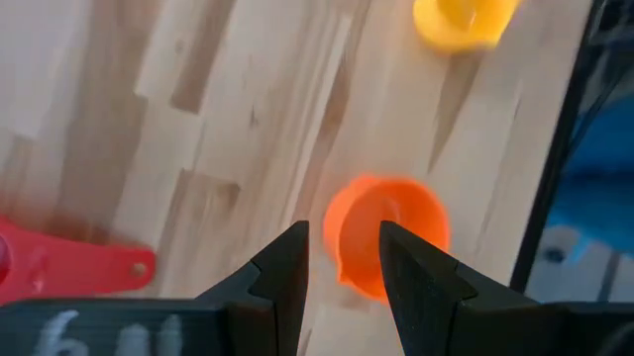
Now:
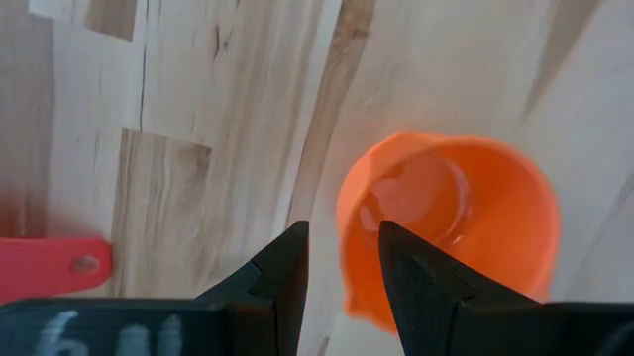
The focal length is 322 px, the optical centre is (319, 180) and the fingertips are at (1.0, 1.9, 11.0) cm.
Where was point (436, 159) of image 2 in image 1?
[383, 195]
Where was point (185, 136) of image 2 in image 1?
[224, 176]
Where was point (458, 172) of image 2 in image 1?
[396, 203]
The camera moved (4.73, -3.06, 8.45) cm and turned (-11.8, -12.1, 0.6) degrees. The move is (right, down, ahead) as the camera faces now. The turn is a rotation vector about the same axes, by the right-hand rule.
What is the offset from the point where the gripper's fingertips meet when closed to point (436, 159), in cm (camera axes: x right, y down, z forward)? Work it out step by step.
In image 1: (383, 195)
Lens distortion: small
Corrected for the turn = (383, 195) rotated by (11.8, 12.1, -0.6) degrees = (459, 126)
Disparity in y = 126 - 159 = -33 px
Pixels from centre = 126 - 180 = -54 px
Depth = (focal length × move down - pixels from centre × move ahead) / disparity = (322 × (-3.06) - (-54) × 8.45) / (-33) = (-985.32 - (-456.3)) / (-33) = -529.02 / (-33) = 16.0 cm
Right of the camera = (x - centre x) × depth / focal length = (436 - 319) × 16.0 / 322 = 5.8 cm
Down from the camera = (y - centre y) × depth / focal length = (159 - 180) × 16.0 / 322 = -1.0 cm
From the fingertips = (right, down, depth) - fingertips = (5.8, -1.0, 16.0) - (1.0, 1.9, 11.0) = (4.8, -2.9, 5.0) cm
Is that point where the fingertips would close? no
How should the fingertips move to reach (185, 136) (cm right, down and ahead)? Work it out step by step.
In image 1: (224, 176)
Lens distortion: small
Corrected for the turn = (224, 176) rotated by (11.8, 12.1, -0.6) degrees = (293, 110)
Disparity in x = 293 - 185 = 108 px
Pixels from centre = 293 - 319 = -26 px
Depth = (focal length × move right - pixels from centre × move ahead) / disparity = (322 × 4.73 - (-26) × 8.45) / 108 = (1523.06 - (-219.7)) / 108 = 1742.76 / 108 = 16.1 cm
Right of the camera = (x - centre x) × depth / focal length = (185 - 319) × 16.1 / 322 = -6.7 cm
Down from the camera = (y - centre y) × depth / focal length = (136 - 180) × 16.1 / 322 = -2.2 cm
From the fingertips = (right, down, depth) - fingertips = (-6.7, -2.2, 16.1) - (1.0, 1.9, 11.0) = (-7.7, -4.1, 5.1) cm
Is that point where the fingertips would close? no
